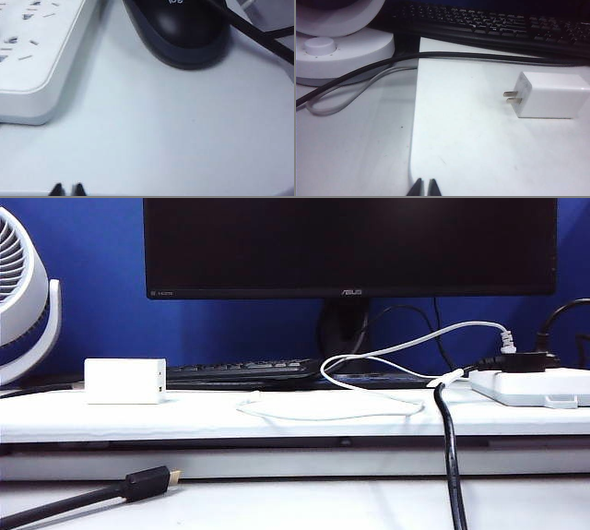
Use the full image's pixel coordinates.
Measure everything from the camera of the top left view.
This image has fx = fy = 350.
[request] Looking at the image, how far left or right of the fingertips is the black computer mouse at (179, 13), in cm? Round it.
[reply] Roughly 5 cm to the right.
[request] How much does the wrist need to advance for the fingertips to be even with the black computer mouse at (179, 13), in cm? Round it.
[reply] Roughly 13 cm ahead of the tips.
